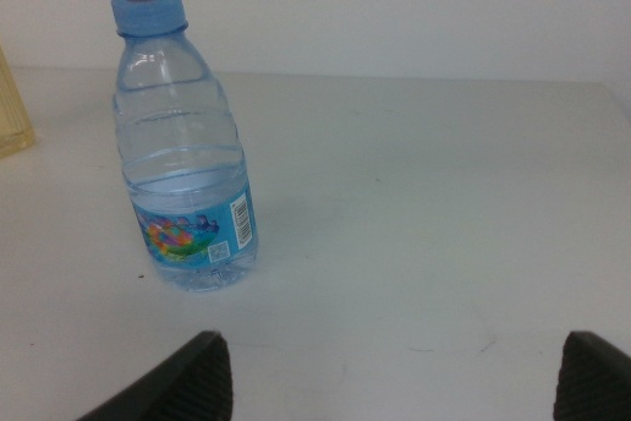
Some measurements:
Input: Is the blue cap rightward of where the gripper currently is?
[a] Yes
[b] No
Output: [b] No
Input: Teleop check — nudging the hand 29 centimeters forward, would it still be short of the blue cap?
[a] Yes
[b] No
Output: [b] No
Input: In the robot's wrist image, does the tool tip move up or down to aim at the blue cap?
[a] down
[b] up
Output: [b] up
